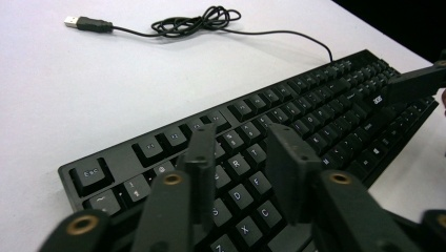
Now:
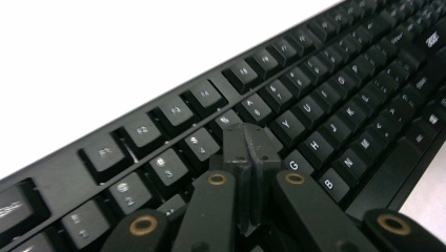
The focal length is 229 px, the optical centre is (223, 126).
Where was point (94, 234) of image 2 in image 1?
[142, 195]
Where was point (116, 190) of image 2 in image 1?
[157, 170]
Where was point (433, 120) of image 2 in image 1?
[376, 151]
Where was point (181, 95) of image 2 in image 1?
[200, 117]
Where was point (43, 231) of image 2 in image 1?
[111, 189]
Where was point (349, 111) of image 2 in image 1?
[315, 140]
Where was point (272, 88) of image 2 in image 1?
[262, 120]
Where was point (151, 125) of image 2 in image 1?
[181, 134]
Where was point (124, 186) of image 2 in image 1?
[162, 168]
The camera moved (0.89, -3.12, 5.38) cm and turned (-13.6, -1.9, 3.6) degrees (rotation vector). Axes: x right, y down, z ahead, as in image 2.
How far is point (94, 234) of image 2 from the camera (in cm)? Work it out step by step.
Same point in image 1: (142, 195)
Lens distortion: small
With the camera's turn undone = (142, 195) rotated by (13.6, 1.9, -3.6) degrees = (156, 143)
Shift in y = 143 - 234 = -91 px
Pixels from centre = 143 - 126 = 17 px
Depth = (focal length * move down - pixels from centre * move ahead) / shift = (229 * (-3.12) - 17 * 5.38) / (-91) = (-714.48 - 91.46) / (-91) = -805.94 / (-91) = 8.9 cm
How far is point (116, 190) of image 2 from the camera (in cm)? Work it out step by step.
Same point in image 1: (157, 170)
Lens distortion: small
With the camera's turn undone = (157, 170) rotated by (13.6, 1.9, -3.6) degrees = (167, 119)
Shift in y = 119 - 190 = -71 px
Pixels from centre = 119 - 126 = -7 px
Depth = (focal length * move down - pixels from centre * move ahead) / shift = (229 * (-3.12) - (-7) * 5.38) / (-71) = (-714.48 - (-37.66)) / (-71) = -676.82 / (-71) = 9.5 cm
